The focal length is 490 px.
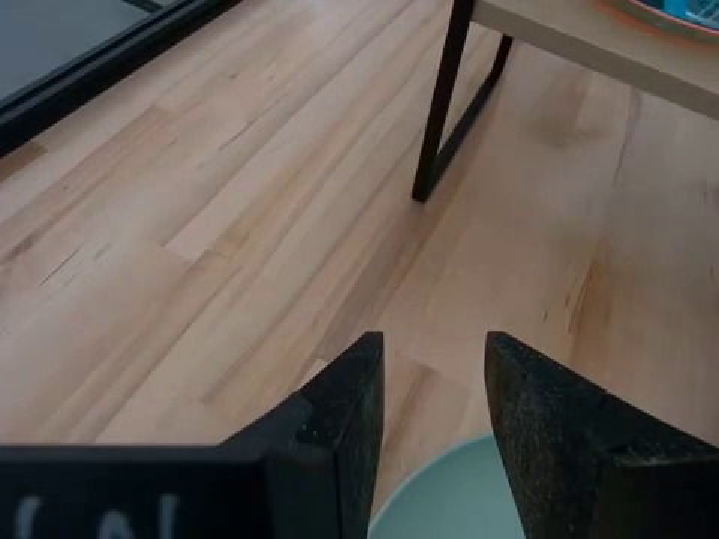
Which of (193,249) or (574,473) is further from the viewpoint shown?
(193,249)

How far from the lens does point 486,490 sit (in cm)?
23.4

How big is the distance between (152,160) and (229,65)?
129mm

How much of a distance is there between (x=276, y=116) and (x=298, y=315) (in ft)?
0.604

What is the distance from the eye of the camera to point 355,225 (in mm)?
340

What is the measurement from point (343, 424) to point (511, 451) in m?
0.040

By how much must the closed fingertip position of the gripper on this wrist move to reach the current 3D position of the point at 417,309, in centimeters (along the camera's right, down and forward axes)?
(1.8, 0.5, 19.8)

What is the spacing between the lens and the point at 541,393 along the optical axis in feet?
0.242

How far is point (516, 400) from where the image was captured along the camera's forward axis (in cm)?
8.4

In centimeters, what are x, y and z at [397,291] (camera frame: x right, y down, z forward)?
(2.5, 1.4, 31.2)

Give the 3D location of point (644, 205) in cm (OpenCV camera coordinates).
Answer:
(23.6, -5.3, 38.2)

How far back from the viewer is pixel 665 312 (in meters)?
0.323

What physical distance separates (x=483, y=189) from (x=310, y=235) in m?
0.141

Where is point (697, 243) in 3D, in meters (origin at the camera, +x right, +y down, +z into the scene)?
(0.270, -0.021, 0.364)

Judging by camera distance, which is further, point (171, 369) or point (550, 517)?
point (171, 369)

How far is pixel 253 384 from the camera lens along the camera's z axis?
26.9cm

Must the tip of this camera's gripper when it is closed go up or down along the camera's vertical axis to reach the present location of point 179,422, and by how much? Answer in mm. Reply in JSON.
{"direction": "down", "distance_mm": 58}

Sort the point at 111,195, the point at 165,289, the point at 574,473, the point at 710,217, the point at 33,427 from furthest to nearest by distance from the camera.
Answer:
the point at 710,217
the point at 111,195
the point at 165,289
the point at 33,427
the point at 574,473

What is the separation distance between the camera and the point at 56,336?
0.275 meters

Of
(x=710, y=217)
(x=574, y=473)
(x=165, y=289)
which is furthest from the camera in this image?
(x=710, y=217)

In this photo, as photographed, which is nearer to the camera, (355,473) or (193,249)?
(355,473)

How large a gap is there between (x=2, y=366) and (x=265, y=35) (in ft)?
1.140

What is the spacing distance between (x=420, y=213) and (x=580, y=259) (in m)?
0.122

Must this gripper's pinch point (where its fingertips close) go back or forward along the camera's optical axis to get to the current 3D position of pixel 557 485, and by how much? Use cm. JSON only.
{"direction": "back", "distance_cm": 3.9}

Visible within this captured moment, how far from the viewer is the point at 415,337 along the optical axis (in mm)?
294

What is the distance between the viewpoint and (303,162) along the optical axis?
1.215 ft

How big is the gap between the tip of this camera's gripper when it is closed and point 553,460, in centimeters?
4.1
